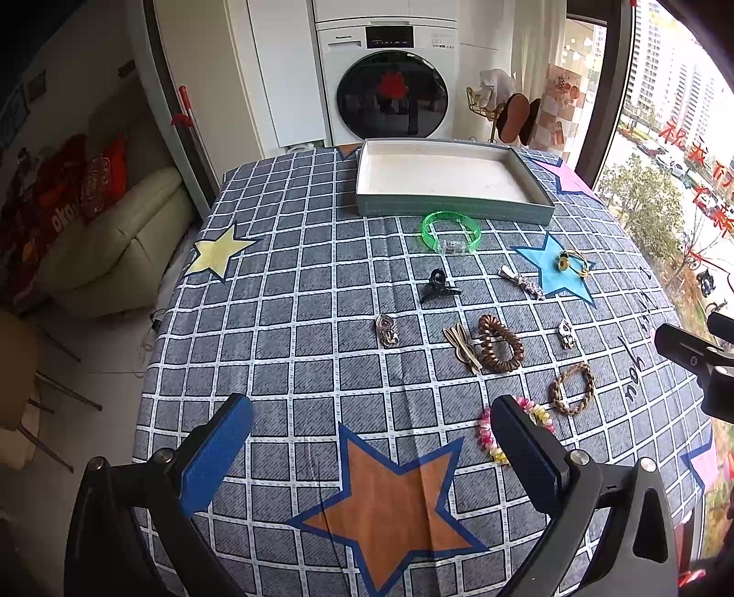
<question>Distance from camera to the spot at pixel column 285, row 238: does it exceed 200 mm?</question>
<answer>yes</answer>
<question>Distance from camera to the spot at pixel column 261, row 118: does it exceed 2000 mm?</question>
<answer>no</answer>
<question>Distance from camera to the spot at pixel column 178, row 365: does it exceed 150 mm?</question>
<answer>yes</answer>
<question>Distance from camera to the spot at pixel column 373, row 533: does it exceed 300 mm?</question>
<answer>no</answer>
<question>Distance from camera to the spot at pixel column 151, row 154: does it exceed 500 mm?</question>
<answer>yes</answer>
